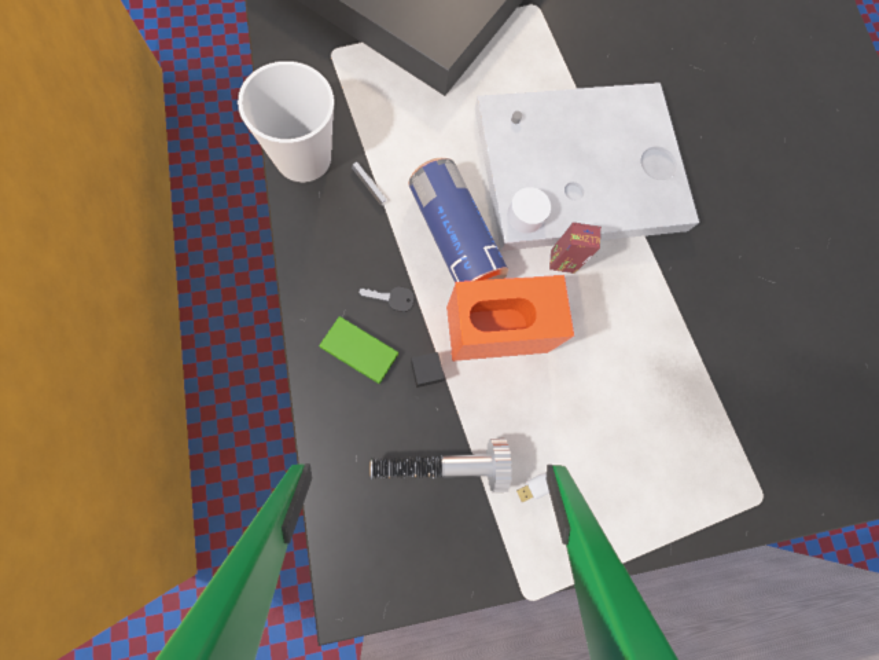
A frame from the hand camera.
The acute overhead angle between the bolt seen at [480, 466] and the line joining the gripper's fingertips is 1 deg.
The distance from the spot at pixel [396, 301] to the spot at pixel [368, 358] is 65 mm.
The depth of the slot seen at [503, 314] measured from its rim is 38 mm.
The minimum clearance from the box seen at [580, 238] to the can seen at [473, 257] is 52 mm.
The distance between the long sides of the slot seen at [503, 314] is 28 mm.
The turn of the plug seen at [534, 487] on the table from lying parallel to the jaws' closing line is 25 deg.
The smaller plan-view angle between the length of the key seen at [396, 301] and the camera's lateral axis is 10 deg.
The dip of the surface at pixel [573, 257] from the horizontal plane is 90 deg.
